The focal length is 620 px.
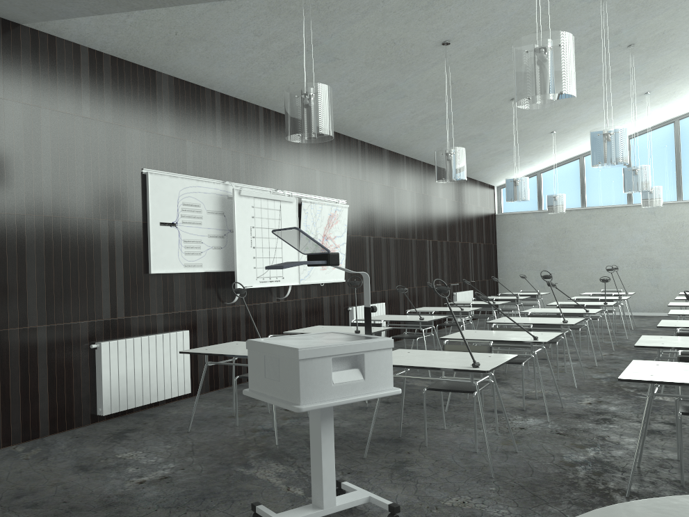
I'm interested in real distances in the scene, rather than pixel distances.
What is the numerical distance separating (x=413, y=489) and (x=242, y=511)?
3.21 feet

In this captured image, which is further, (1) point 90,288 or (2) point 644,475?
(1) point 90,288

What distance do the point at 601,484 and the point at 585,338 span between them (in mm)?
7071

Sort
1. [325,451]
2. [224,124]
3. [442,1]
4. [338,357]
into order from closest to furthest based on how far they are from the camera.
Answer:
[338,357] → [325,451] → [442,1] → [224,124]

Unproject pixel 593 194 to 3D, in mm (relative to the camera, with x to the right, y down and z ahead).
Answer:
(5965, -1533, 14818)

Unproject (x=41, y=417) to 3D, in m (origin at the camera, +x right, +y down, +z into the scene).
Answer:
(-2.40, 1.26, 4.86)

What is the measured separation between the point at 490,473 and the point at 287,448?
1.45 metres

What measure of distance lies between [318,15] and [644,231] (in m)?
10.9

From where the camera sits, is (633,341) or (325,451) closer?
(325,451)

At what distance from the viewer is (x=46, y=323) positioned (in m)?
4.90

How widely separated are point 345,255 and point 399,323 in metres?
2.11

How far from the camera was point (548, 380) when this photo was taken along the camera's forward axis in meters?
6.70

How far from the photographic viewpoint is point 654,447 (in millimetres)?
4238

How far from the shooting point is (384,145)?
1021cm

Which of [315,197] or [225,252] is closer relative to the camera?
[225,252]

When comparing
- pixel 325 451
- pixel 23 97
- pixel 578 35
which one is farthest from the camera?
pixel 578 35

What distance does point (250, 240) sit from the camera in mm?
6806

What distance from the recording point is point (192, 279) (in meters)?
6.32

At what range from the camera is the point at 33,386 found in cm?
480

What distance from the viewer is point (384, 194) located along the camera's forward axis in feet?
33.6

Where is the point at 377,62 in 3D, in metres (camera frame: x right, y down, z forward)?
(0.39, -2.29, 7.22)

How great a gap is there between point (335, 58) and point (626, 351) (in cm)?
562

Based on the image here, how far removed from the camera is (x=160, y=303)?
234 inches
